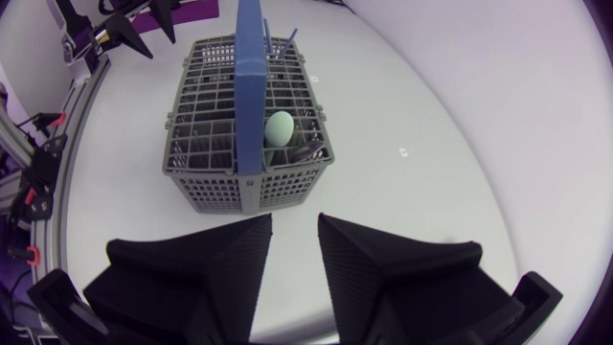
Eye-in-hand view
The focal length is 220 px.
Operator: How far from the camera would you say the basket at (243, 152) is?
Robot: 14.3 cm.
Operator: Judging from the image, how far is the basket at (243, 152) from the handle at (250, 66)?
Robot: Roughly 6.2 cm.
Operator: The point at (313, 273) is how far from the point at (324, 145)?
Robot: approx 16.2 cm
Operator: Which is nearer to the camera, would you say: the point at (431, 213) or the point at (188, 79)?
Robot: Should be the point at (188, 79).
